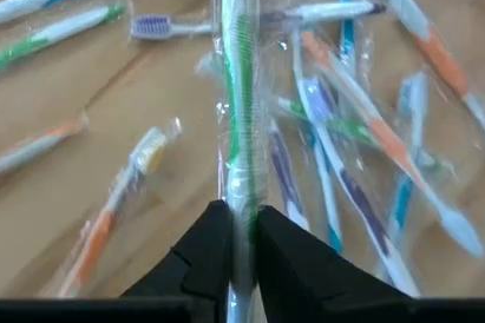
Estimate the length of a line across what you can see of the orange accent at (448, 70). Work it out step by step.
Real span ≈ 5.0 cm
Edge pixels: (428, 40), (465, 95)
Span in pixels = √((465 - 428)² + (95 - 40)²) = 66 px
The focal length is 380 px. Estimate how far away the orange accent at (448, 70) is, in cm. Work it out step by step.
Distance = focal length × real span / span in pixels = 380 × 5.0 / 66 = 28.8 cm
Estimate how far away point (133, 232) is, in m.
0.26
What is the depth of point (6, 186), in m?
0.27
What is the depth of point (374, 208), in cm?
26.7
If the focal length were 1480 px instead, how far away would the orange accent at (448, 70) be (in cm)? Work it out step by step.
Distance = focal length × real span / span in pixels = 1480 × 5.0 / 66 = 112.1 cm
